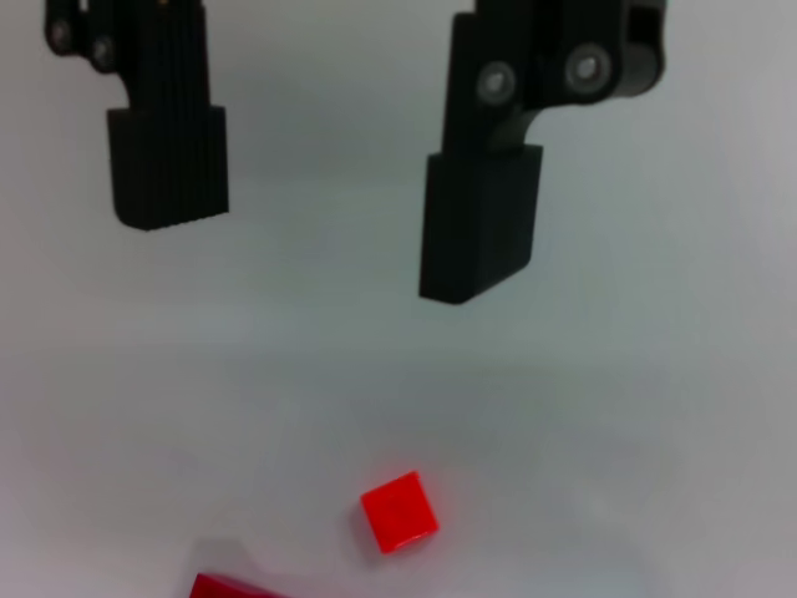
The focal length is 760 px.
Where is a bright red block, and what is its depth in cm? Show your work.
Pixel: (396, 507)
Edge pixels: (388, 483), (411, 541)
Size in pixels = sqrt((411 - 388)**2 + (541 - 483)**2) = 62 px
Real size ~ 1.5 cm
Depth = focal length * real size / size in pixels = 760 * 1.5 / 62 = 18.4 cm
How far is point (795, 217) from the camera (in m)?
0.209
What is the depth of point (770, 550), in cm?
18.9
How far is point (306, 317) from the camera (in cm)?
21.3
